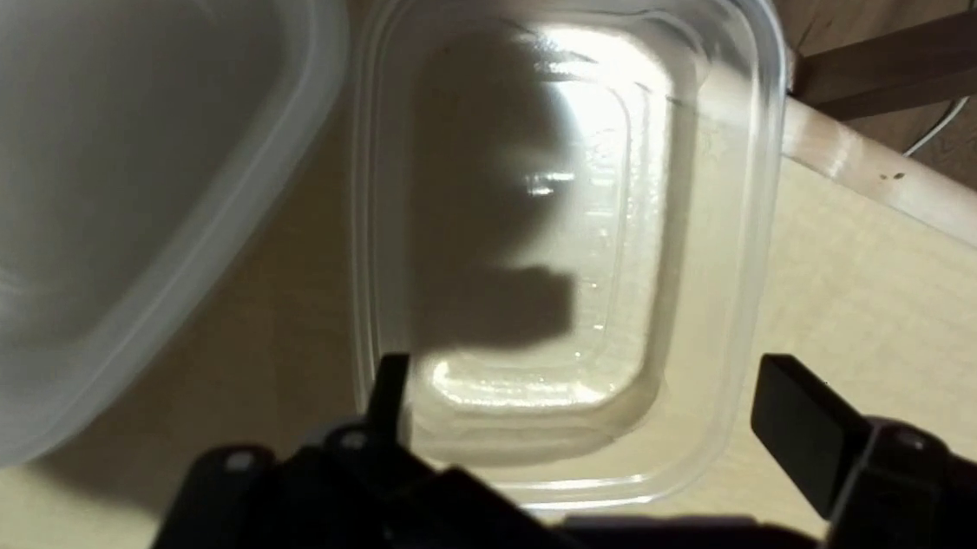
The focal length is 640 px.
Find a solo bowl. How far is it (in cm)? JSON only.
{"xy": [596, 285], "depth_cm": 29.1}
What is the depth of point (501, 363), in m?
0.298
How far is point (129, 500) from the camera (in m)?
0.298
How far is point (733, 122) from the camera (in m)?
0.260
